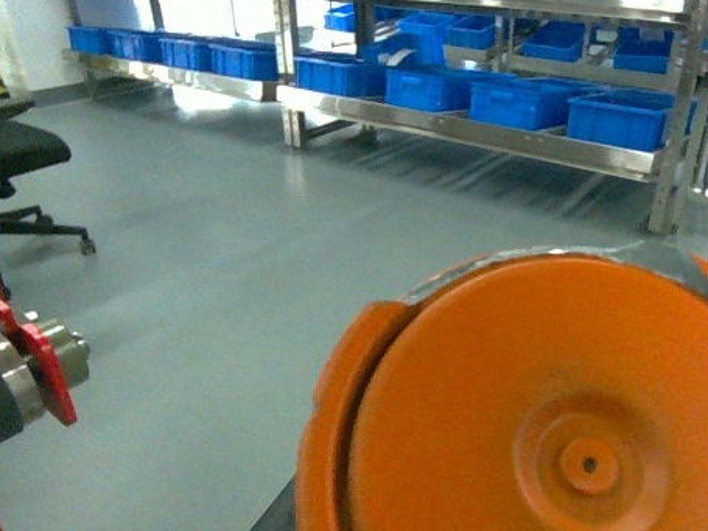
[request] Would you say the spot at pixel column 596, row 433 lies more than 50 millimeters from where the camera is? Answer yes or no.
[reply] Yes
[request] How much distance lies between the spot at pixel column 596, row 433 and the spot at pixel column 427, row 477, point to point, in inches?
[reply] 0.9 inches
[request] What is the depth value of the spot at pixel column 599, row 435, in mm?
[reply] 75 millimeters
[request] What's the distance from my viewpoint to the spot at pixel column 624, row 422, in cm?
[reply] 7.5 centimeters
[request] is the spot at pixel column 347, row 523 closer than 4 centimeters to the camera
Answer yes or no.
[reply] No
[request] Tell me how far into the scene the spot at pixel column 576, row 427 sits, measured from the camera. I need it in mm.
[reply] 77 millimeters
